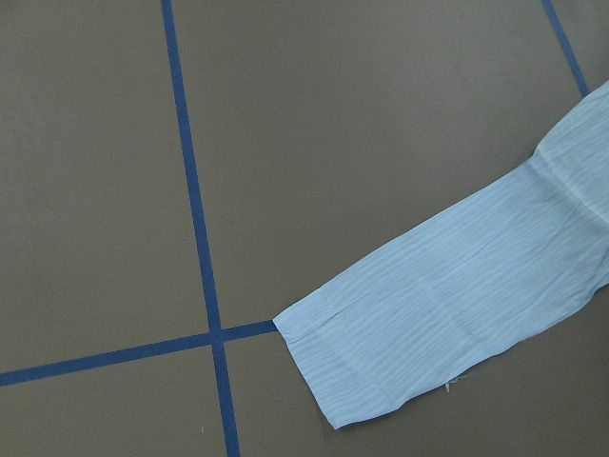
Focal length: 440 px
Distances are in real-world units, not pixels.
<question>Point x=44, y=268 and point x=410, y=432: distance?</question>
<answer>About 25.2 cm.</answer>
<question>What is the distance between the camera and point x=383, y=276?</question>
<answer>About 29.5 cm.</answer>
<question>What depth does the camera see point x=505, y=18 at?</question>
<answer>About 33.9 cm.</answer>
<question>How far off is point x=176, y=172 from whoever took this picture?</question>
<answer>About 29.2 cm.</answer>
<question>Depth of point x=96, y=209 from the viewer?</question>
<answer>About 28.3 cm.</answer>
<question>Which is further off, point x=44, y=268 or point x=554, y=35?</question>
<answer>Point x=554, y=35.</answer>
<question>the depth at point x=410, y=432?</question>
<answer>About 28.3 cm.</answer>
